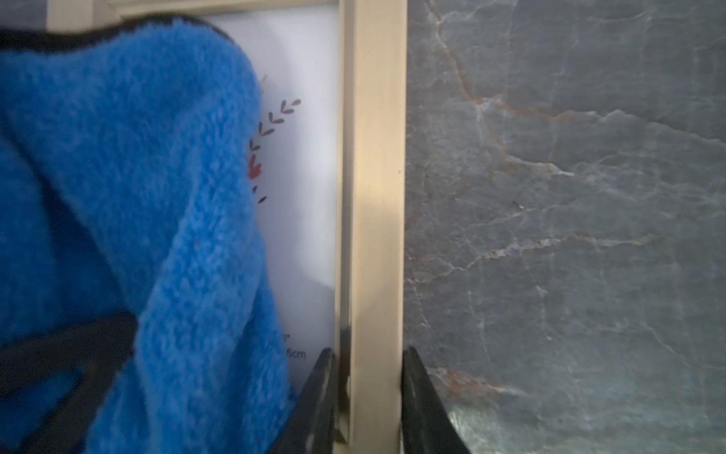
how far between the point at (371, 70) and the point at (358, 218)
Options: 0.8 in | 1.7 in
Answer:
1.7 in
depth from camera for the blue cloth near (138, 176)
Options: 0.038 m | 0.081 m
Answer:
0.081 m
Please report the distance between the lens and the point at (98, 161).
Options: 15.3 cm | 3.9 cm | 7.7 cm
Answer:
7.7 cm
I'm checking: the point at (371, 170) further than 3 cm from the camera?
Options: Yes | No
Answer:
Yes
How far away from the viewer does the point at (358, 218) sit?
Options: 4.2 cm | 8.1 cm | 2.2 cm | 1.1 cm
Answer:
8.1 cm
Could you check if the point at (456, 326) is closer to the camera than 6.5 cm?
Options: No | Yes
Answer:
No
